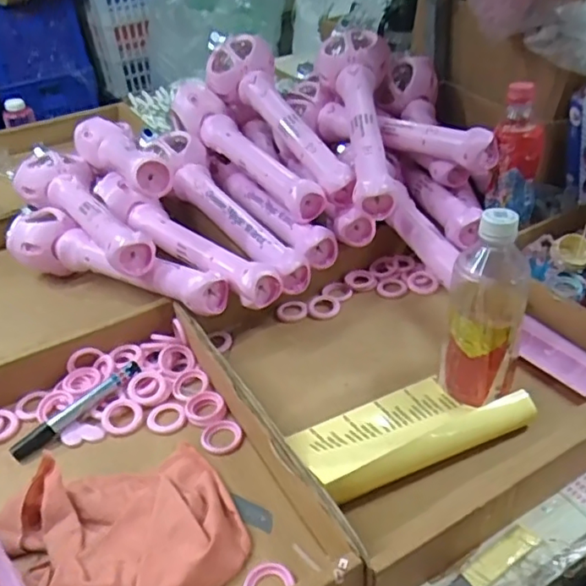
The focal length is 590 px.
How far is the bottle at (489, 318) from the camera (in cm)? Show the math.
Endpoints: (501, 208), (472, 406)
True size ≈ 18.0 cm
Size in the image = √((501 - 472)² + (406 - 208)²) = 200 px
Distance = focal length · true size / size in the image = 590 · 18.0 / 200 = 53.1 cm
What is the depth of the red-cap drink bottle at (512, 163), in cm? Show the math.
Endpoints: (528, 81), (509, 208)
True size ≈ 15.6 cm
Size in the image = √((528 - 509)² + (208 - 81)²) = 128 px
Distance = focal length · true size / size in the image = 590 · 15.6 / 128 = 71.9 cm
